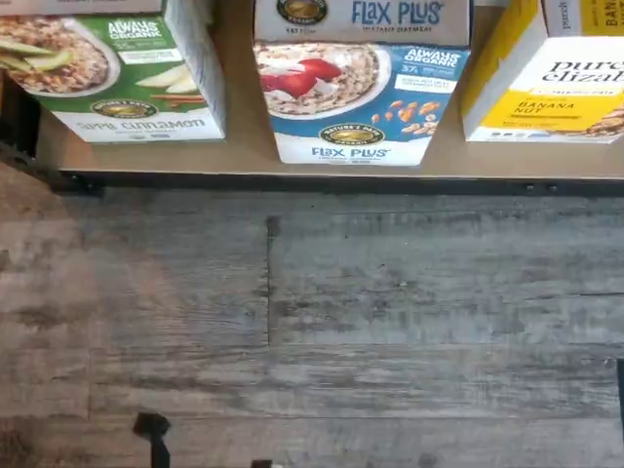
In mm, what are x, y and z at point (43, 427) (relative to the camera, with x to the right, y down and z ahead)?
(-277, 183, 592)

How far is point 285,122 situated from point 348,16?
109 mm

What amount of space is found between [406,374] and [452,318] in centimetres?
7.3

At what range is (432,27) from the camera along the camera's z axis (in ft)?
1.111

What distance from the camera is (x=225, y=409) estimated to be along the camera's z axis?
1.923 ft

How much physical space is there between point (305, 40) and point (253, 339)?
338mm

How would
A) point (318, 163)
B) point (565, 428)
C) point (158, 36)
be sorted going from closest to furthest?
point (158, 36)
point (318, 163)
point (565, 428)

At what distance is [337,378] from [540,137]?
0.294 metres

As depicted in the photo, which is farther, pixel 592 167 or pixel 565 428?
pixel 565 428

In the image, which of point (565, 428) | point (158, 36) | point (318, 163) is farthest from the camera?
point (565, 428)

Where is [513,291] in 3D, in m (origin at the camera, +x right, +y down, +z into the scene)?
(0.194, 0.046, 0.592)

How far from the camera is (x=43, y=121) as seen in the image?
54.3 centimetres

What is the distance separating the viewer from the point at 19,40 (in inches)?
14.06

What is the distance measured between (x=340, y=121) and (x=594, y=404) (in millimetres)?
381

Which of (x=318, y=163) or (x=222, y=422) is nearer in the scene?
(x=318, y=163)

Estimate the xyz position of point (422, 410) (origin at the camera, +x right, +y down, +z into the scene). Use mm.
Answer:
(101, 163, 580)

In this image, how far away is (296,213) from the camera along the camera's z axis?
1.997 feet

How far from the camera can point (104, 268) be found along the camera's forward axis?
0.608 metres

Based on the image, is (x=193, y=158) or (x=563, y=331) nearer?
(x=193, y=158)

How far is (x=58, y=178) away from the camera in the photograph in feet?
1.808

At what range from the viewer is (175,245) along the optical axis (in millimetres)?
608

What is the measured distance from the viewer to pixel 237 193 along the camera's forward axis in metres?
0.613

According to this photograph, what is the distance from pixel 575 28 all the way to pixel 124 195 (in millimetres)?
455
